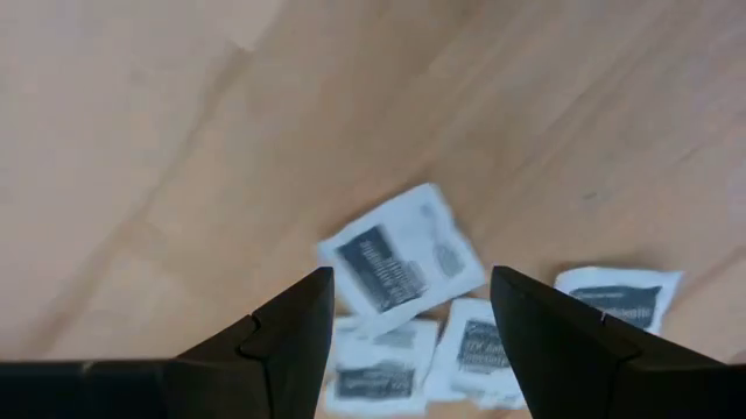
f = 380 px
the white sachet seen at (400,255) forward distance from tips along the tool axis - 3.4 centimeters.
